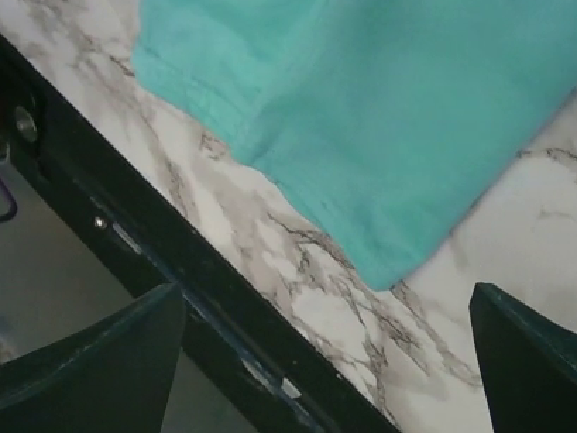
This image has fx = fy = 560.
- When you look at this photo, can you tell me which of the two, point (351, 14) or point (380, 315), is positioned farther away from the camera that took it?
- Point (380, 315)
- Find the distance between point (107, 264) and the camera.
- 487 millimeters
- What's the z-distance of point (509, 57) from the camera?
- 192 millimeters
